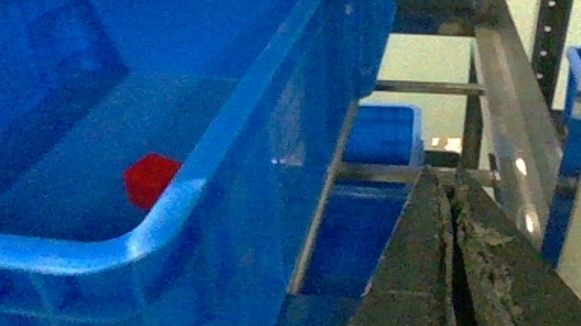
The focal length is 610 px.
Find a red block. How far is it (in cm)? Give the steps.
Pixel: (147, 178)
Endpoints: (130, 201), (162, 156)
Size in the image = √((162 − 130)² + (201 − 156)²) = 55 px
Actual size ≈ 4.3 cm
Distance from the camera = focal length × actual size / size in the image = 610 × 4.3 / 55 = 47.7 cm
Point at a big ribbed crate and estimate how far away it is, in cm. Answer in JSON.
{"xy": [53, 56], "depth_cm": 62.5}
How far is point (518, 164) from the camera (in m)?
0.60
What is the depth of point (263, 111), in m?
0.31
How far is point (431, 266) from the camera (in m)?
0.08
